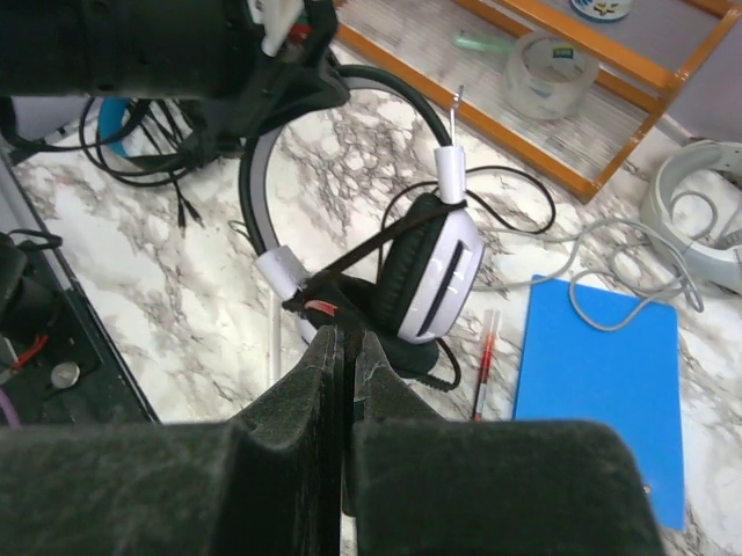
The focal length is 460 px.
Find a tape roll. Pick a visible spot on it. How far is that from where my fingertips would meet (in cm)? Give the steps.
Where the fingertips would meet: at (356, 341), depth: about 14.9 cm
Tape roll: at (550, 75), depth: about 58.5 cm
Forward = object depth - fingertip depth = 58.5 - 14.9 = 43.6 cm
Right of the fingertips: about 23.4 cm
Down from the fingertips: about -28.6 cm
Total distance = sqrt(forward^2 + right^2 + down^2) = sqrt(43.6^2 + 23.4^2 + (-28.6)^2) = 57.2 cm
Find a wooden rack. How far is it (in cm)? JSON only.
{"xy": [666, 81], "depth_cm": 42.5}
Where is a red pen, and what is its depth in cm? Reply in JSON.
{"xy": [493, 315], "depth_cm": 50.4}
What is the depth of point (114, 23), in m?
0.163
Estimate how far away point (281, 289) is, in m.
0.301
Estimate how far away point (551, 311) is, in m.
0.503
